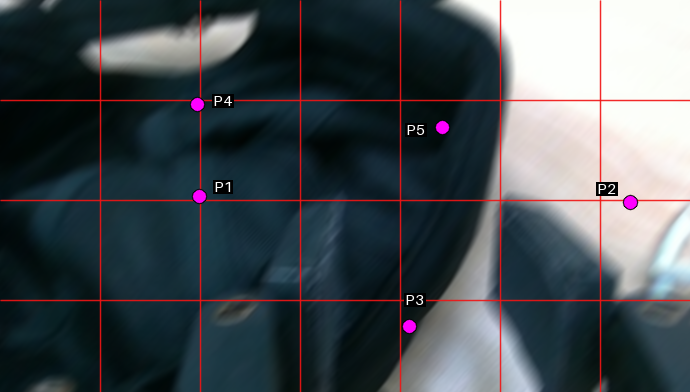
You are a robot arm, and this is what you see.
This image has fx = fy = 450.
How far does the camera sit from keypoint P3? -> ~10cm
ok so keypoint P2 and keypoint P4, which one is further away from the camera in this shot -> keypoint P4
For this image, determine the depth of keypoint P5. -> ~16cm
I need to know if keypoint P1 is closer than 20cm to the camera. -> yes
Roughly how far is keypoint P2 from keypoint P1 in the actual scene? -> ~14cm
